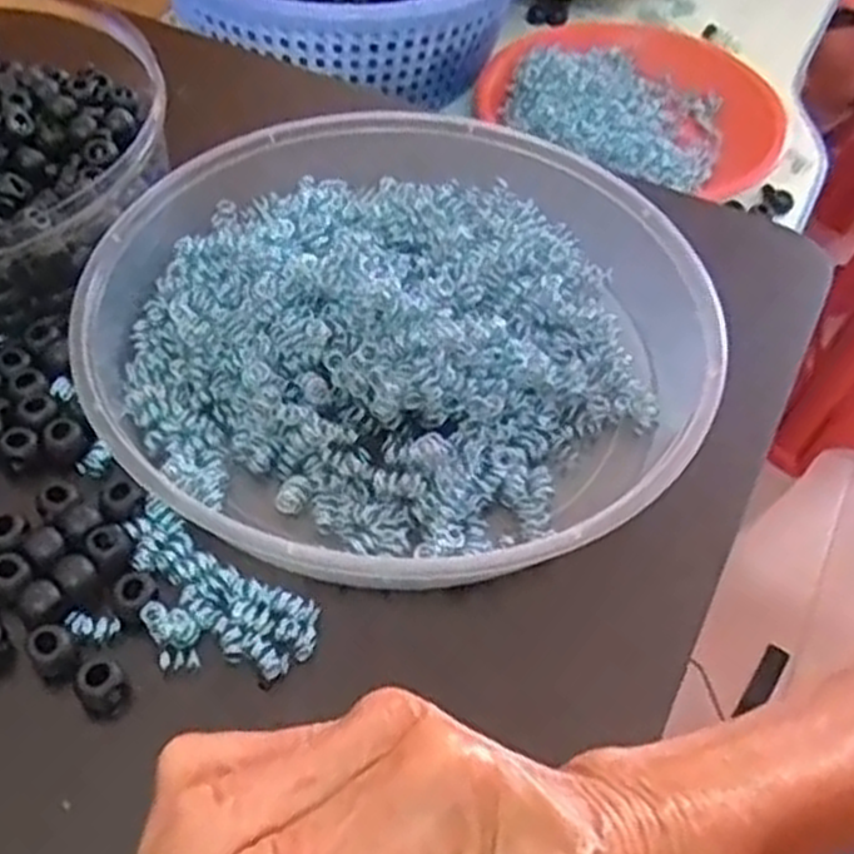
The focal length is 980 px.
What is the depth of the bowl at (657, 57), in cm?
65.3
